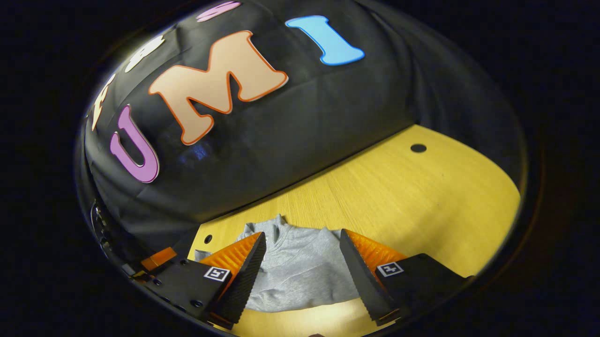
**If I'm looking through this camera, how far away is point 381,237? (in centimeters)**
23.8cm.

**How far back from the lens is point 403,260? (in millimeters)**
64mm.

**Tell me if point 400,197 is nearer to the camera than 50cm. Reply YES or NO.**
YES.

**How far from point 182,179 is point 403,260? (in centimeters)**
58.2cm.

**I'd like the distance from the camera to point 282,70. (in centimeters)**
32.5cm.

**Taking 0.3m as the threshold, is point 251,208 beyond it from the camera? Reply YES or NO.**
YES.

